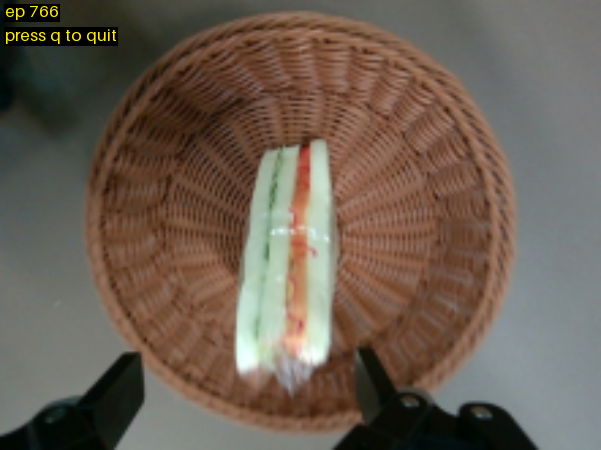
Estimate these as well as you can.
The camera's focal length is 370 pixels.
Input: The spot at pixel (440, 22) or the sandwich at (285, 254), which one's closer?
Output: The sandwich at (285, 254)
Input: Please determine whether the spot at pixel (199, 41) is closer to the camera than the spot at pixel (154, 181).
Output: Yes
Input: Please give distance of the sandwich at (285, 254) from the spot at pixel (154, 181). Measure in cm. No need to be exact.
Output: Roughly 14 centimetres
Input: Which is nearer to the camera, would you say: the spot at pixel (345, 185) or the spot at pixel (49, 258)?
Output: The spot at pixel (345, 185)
